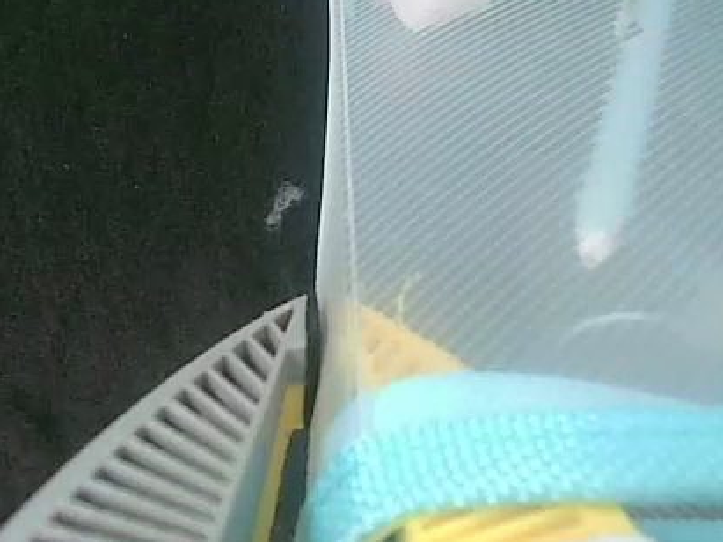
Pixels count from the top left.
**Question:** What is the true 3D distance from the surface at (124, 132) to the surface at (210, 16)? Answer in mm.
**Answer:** approx. 52 mm

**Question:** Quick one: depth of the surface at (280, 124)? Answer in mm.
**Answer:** approx. 284 mm

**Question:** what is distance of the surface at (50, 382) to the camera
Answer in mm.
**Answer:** approx. 296 mm

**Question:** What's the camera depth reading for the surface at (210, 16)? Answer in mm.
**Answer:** approx. 284 mm

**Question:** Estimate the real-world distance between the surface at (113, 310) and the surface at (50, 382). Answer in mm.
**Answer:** approx. 34 mm

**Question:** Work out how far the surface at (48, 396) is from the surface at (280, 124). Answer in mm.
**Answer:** approx. 127 mm

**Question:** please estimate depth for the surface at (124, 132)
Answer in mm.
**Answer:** approx. 290 mm

